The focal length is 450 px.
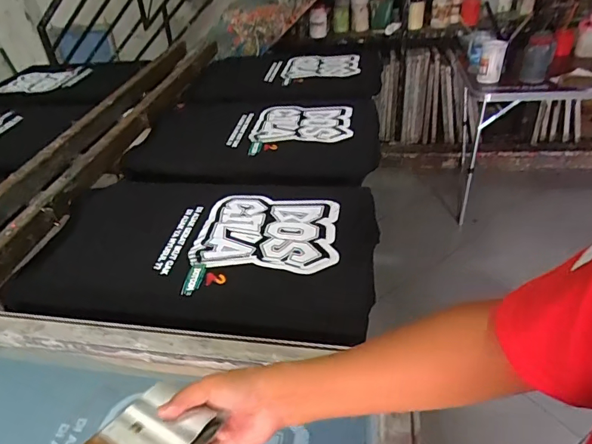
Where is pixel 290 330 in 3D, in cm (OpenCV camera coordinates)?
(-0.9, 16.7, 69.3)

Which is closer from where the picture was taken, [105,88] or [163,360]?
[163,360]

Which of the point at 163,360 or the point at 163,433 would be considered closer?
the point at 163,433

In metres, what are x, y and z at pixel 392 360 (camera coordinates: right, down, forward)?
(0.089, 0.127, 0.422)

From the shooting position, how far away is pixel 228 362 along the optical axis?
60.7 cm

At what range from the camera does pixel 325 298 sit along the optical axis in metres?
0.724

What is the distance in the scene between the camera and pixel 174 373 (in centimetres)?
61.2

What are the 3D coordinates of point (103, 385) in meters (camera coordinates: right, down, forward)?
(-0.271, 0.231, 0.615)

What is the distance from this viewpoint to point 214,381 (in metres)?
0.434

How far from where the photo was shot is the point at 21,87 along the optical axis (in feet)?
5.215

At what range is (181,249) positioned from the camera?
0.835m

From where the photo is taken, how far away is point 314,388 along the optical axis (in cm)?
43.5

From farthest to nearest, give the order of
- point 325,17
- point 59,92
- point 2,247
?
1. point 325,17
2. point 59,92
3. point 2,247

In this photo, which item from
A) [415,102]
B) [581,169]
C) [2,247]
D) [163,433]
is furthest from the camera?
[415,102]

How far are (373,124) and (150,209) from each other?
2.185ft

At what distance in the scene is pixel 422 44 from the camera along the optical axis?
2357 millimetres

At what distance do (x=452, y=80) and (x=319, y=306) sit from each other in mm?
1918

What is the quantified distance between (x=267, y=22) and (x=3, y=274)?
1744 mm

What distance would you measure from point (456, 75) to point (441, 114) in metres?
0.232

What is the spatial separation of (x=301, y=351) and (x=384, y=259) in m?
1.508

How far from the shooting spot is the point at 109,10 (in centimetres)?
249.0

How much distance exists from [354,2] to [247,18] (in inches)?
19.88
